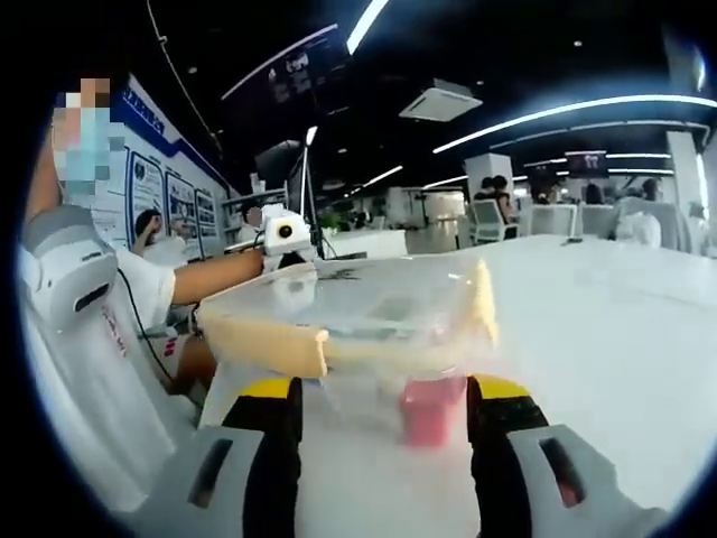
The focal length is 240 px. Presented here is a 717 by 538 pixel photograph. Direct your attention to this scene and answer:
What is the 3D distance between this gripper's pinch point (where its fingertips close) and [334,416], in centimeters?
7.4

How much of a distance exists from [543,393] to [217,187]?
4.969m

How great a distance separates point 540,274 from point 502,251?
0.287 metres

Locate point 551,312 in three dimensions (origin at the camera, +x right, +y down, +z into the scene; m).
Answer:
(0.223, 0.048, 0.255)

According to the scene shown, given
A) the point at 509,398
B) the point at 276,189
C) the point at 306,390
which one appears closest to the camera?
the point at 509,398

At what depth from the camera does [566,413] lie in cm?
10.8

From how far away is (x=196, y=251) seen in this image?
2394 mm

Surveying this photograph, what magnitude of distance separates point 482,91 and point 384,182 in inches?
106.64

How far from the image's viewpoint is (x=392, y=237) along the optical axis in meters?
2.109

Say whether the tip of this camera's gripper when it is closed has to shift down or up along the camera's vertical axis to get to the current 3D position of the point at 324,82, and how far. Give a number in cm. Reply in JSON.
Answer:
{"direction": "up", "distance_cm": 68.9}

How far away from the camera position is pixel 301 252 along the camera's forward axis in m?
0.364

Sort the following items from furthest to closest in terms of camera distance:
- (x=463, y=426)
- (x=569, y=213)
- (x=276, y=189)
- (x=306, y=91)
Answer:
(x=276, y=189), (x=569, y=213), (x=306, y=91), (x=463, y=426)

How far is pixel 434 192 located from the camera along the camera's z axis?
15.828 ft

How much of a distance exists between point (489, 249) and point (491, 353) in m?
0.631

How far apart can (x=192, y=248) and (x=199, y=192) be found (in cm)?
101.2

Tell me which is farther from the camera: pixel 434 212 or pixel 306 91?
pixel 434 212

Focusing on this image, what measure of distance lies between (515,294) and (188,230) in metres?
3.231

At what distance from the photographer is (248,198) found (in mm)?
3942

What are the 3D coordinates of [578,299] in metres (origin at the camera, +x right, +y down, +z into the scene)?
(0.293, 0.036, 0.267)

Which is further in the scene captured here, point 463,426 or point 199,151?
point 199,151

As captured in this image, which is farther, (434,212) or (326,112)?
(434,212)

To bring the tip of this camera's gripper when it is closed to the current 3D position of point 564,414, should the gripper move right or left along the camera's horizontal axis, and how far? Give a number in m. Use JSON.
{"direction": "right", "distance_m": 0.114}

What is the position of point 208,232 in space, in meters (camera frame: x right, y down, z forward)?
(-2.653, -0.660, 2.933)

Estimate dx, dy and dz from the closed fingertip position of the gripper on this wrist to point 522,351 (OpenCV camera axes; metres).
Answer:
(0.125, 0.018, 0.068)

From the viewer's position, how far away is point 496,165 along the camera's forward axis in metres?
4.682

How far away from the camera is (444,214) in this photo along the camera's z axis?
4.878m

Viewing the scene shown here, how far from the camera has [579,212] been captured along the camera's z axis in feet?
5.202
